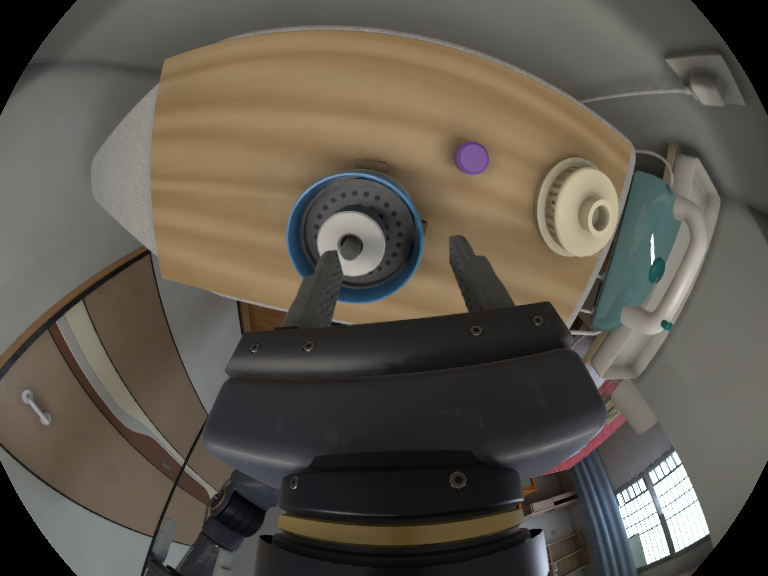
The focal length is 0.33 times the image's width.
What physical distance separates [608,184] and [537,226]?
0.11 m

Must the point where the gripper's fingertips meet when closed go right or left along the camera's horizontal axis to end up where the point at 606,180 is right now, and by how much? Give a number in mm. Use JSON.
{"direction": "right", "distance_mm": 243}

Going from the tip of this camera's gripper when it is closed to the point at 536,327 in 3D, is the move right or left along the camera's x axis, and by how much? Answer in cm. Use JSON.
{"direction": "right", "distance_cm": 3.9}

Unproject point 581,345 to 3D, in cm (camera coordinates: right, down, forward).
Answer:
(74.9, 21.8, 74.1)

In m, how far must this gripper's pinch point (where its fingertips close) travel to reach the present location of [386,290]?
0.07

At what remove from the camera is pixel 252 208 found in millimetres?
260

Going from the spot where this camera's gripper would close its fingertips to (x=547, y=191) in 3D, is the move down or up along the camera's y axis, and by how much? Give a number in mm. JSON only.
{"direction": "up", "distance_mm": 86}

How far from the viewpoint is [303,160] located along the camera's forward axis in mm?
236

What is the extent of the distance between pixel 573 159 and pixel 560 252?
116 millimetres

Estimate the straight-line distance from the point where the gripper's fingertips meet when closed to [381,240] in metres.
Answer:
0.04

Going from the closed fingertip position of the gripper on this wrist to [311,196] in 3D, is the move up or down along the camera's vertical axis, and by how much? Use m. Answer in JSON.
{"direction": "up", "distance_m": 0.061}

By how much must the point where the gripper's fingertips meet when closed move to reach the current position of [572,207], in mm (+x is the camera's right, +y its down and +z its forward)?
(194, -65, 46)

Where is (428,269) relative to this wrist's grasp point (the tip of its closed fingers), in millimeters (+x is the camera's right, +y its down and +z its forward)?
(45, -1, 129)

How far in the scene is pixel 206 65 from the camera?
167 mm

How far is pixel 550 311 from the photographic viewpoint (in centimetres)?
7.0

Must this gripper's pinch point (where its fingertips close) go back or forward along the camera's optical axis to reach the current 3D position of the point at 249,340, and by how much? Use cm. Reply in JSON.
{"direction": "back", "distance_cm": 8.2}

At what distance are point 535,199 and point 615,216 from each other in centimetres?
11.3

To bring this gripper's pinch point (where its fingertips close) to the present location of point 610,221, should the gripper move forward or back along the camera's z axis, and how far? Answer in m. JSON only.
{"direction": "forward", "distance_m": 0.031}

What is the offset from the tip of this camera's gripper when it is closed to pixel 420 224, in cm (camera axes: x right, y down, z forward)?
(2.2, -2.9, 2.9)

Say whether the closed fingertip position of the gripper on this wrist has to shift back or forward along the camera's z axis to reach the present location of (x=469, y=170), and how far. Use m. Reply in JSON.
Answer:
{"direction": "forward", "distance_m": 0.042}
